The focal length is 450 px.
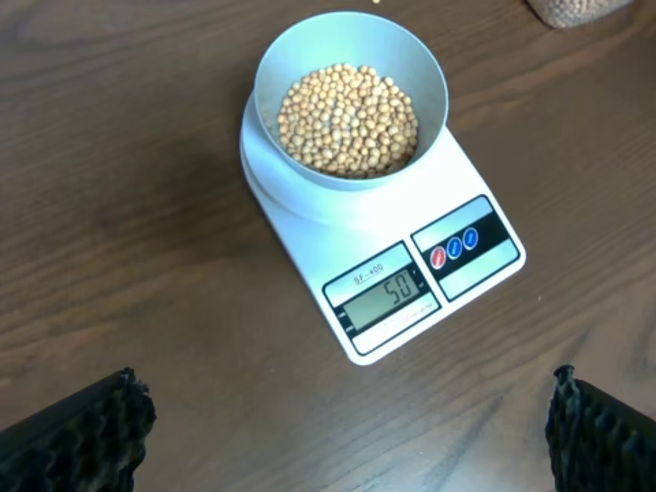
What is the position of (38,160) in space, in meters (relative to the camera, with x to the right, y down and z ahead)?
(-0.213, -0.063, 0.338)

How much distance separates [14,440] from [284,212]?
251mm

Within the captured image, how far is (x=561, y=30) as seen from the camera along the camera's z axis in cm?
39.4

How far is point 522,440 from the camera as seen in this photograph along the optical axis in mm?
298

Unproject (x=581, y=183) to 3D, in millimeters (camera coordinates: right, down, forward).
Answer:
(209, -51, 352)

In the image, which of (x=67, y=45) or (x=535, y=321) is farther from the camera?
(x=67, y=45)

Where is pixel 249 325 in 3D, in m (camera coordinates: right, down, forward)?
(-0.054, 0.055, 0.312)

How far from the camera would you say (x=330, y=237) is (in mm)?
308

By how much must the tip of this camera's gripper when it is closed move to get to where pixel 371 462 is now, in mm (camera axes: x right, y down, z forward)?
(24, 109, 196)

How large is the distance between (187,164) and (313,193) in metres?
0.110

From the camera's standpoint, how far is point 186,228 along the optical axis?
329 millimetres

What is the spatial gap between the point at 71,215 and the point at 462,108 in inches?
12.33

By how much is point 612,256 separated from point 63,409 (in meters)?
0.375

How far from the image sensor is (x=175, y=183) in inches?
13.29

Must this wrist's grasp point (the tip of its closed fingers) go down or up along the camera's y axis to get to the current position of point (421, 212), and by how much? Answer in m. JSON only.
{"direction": "up", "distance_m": 0.058}

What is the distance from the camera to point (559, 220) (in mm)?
343

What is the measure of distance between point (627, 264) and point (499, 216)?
117mm

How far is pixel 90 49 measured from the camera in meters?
0.365

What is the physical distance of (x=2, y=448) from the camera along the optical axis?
0.065m

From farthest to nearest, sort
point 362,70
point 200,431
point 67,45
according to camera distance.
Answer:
point 67,45, point 362,70, point 200,431

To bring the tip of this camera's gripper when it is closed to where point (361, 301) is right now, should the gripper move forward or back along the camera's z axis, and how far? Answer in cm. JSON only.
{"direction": "forward", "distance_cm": 20.6}

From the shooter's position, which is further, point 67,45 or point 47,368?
point 67,45

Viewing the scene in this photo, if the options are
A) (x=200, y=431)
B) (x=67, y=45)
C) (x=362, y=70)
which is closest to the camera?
(x=200, y=431)

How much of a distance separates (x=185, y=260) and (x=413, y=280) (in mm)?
162

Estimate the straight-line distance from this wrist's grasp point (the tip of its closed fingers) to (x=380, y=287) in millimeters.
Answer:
212

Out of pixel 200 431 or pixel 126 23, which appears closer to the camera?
pixel 200 431

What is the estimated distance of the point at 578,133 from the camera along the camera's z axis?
1.199ft
